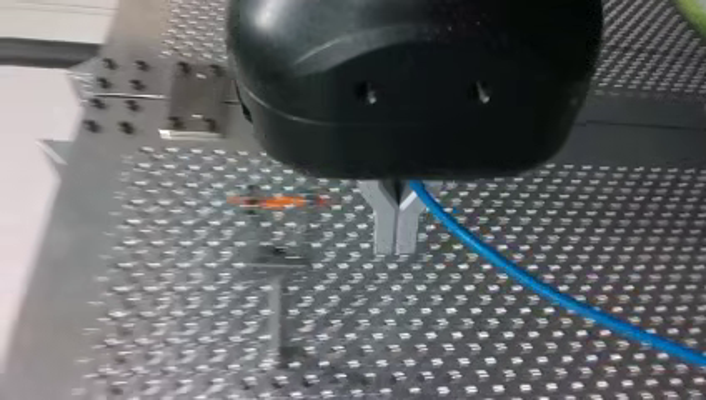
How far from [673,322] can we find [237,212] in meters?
0.366

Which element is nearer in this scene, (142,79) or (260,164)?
(260,164)

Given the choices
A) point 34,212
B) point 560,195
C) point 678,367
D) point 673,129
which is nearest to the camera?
point 678,367

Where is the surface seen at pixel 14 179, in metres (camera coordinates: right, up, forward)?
(-0.298, 0.032, 0.438)

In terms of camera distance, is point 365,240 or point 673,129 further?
point 673,129

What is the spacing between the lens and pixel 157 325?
1.140 ft

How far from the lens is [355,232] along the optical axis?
0.419 meters

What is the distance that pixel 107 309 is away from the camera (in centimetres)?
35.0

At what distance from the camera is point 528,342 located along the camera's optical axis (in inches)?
14.94

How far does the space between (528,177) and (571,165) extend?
0.181ft

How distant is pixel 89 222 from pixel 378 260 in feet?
0.739

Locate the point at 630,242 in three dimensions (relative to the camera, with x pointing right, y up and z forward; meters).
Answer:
(0.245, -0.024, 0.458)

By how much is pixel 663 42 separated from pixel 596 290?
0.469 meters

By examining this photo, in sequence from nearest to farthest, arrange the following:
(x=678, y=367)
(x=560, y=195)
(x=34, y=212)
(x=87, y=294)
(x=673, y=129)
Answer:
(x=87, y=294)
(x=678, y=367)
(x=34, y=212)
(x=560, y=195)
(x=673, y=129)

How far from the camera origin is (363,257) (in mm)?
404

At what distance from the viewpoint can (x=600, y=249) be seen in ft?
1.464

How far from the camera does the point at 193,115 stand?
47.1cm

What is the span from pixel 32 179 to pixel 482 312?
396 mm

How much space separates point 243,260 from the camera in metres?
0.387

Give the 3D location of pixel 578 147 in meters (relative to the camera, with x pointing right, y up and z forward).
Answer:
(0.230, 0.071, 0.530)

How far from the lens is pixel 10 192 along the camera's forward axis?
0.428 m

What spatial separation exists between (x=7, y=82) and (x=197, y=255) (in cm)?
32.4

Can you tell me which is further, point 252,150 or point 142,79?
point 142,79
